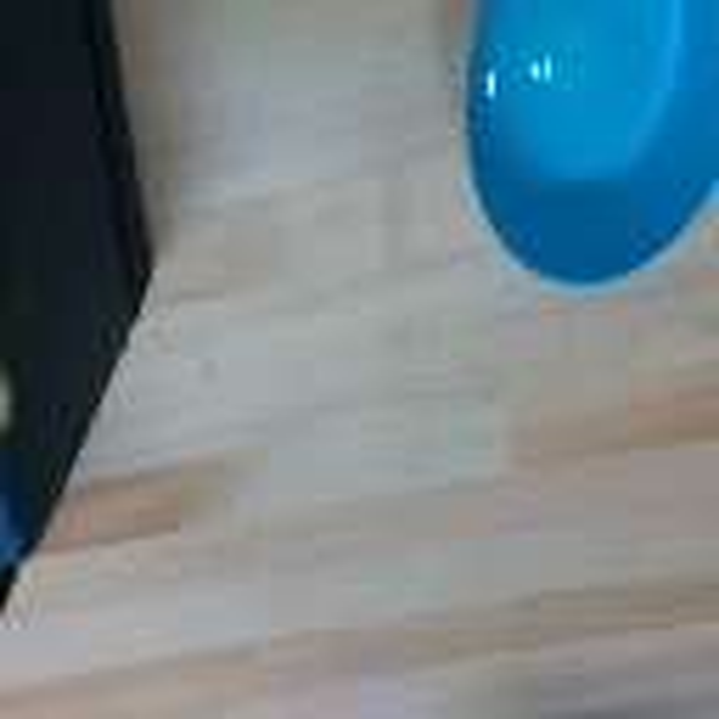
Prompt: Compute the depth of the spot at pixel (171, 418) in camera coordinates. (Unit: metres) No need to be exact.
Response: 0.35

Prompt: distance between the spot at pixel (272, 255) and the spot at pixel (322, 412), in metres? No need to be exact.
Response: 0.07

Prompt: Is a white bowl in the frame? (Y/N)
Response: N.

